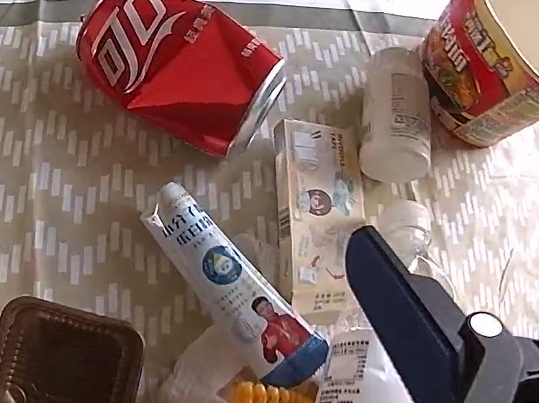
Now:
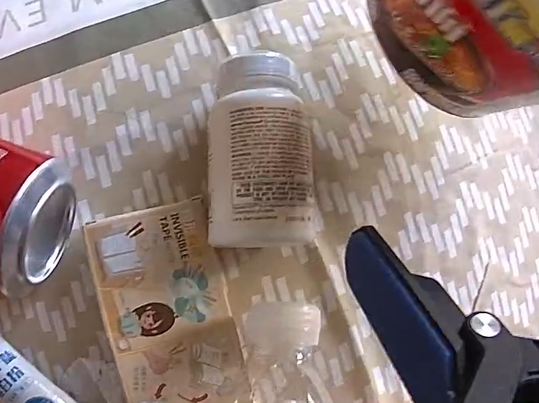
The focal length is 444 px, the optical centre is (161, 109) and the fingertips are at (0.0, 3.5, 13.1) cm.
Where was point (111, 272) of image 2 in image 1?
[298, 158]
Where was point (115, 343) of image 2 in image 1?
[292, 212]
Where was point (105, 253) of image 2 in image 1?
[295, 143]
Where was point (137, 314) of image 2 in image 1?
[309, 195]
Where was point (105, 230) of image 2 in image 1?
[298, 127]
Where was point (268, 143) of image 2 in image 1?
[415, 96]
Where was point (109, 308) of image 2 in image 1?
[292, 183]
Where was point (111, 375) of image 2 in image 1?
[268, 250]
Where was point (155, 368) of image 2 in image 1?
[314, 241]
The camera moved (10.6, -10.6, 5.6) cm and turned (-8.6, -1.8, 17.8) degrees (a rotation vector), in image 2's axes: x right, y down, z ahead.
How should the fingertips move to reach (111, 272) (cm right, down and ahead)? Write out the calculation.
Same point in image 1: (298, 158)
Lens distortion: small
Corrected for the turn = (298, 158) rotated by (8.6, 1.8, -17.8) degrees = (312, 45)
Parallax in y = 45 − 272 = -227 px
Pixels from centre = 45 − 109 = -64 px
Depth = (focal length × move down − pixels from centre × move ahead) ÷ parallax = (444 × (-10.6) − (-64) × 5.6) ÷ (-227) = (-4706.4 − (-358.4)) ÷ (-227) = -4348 ÷ (-227) = 19.2 cm
Right of the camera ≈ -2.2 cm
Down from the camera ≈ 7.4 cm
From the fingertips = (right, down, depth) − fingertips = (-2.2, 7.4, 19.2) − (0.0, 3.5, 13.1) = (-2.2, 3.9, 6.1) cm
Between the fingers? no
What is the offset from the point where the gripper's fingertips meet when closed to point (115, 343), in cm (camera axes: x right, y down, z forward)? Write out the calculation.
Same point in image 1: (292, 212)
Lens distortion: too large to triangulate
Estimated depth ≈ 17.4 cm
Right of the camera ≈ -2.0 cm
Down from the camera ≈ 10.2 cm
From the fingertips = (right, down, depth) − fingertips = (-2.0, 10.2, 17.4) − (0.0, 3.5, 13.1) = (-2.0, 6.7, 4.3) cm
Between the fingers? no
